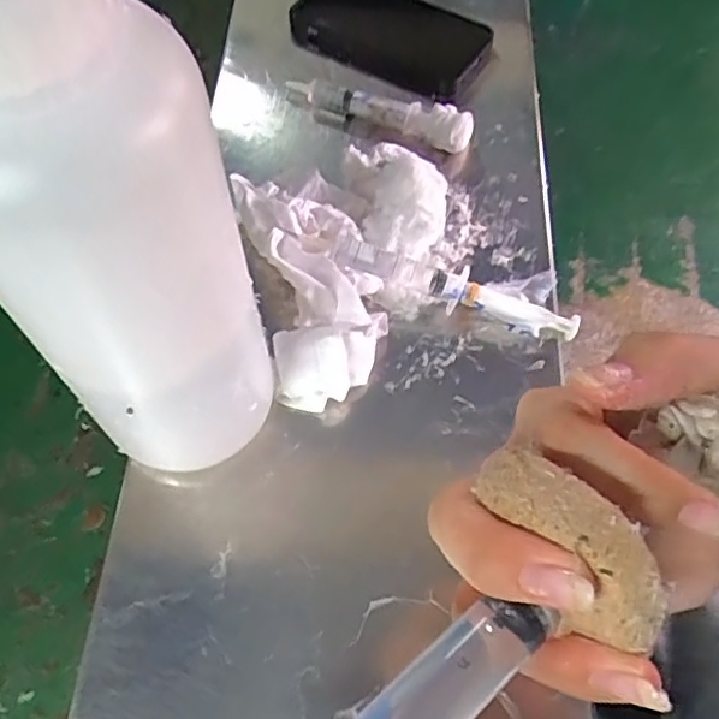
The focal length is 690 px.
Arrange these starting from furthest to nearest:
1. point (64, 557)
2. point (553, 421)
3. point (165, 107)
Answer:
point (64, 557) > point (165, 107) > point (553, 421)

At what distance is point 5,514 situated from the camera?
0.38m

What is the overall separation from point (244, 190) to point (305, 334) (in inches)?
3.69

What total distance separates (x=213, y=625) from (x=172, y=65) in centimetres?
24.7

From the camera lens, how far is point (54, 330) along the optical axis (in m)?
0.25

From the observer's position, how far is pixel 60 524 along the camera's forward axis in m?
0.38

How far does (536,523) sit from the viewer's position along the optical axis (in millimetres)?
151

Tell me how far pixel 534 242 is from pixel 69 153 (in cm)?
31.6

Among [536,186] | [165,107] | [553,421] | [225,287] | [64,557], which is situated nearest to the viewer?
[553,421]

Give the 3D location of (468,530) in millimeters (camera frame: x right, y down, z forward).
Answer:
(25, 39, 159)

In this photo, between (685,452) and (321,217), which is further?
(321,217)

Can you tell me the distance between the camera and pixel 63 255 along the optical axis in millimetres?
218

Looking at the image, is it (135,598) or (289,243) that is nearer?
(135,598)

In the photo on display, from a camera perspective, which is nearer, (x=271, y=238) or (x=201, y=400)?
(x=201, y=400)

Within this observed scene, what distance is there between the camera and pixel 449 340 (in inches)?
15.95

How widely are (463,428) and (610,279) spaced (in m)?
1.11

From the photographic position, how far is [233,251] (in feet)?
0.93

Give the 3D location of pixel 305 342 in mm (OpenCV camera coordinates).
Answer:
(-29, -10, 379)

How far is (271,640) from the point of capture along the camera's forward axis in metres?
0.33

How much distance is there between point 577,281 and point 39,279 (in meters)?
1.26

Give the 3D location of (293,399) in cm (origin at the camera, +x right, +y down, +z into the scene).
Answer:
(-3.6, 2.2, 38.0)

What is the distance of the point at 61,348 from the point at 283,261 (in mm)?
152

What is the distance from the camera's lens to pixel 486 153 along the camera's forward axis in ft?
1.57
